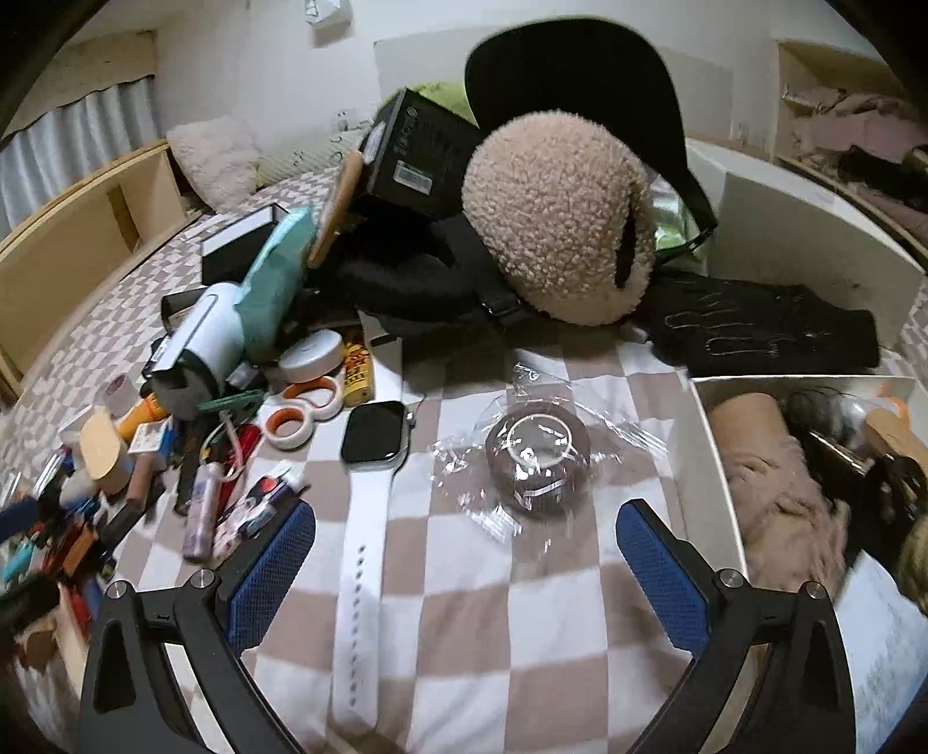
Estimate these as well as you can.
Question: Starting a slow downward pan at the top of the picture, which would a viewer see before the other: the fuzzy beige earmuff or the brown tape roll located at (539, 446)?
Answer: The fuzzy beige earmuff

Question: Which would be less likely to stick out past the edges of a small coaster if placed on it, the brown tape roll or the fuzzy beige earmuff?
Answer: The brown tape roll

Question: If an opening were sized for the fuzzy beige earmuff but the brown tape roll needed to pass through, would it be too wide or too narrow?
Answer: Too wide

